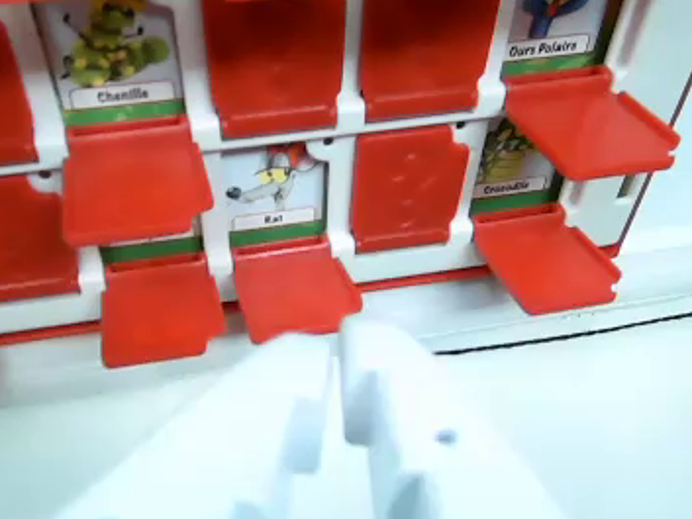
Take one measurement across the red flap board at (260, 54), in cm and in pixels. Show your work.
True size ~ 2.8 cm
Edges: (208, 54), (344, 54)
Size in the image = 344 - 208 = 136 px
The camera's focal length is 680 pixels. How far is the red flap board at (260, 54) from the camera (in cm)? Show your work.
Depth = focal length * true size / size in the image = 680 * 2.8 / 136 = 14.0 cm
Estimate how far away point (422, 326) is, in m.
0.20
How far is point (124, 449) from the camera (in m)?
0.20
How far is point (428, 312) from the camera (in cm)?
19.8
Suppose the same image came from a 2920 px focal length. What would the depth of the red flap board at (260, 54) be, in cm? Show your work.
Depth = focal length * true size / size in the image = 2920 * 2.8 / 136 = 60.1 cm
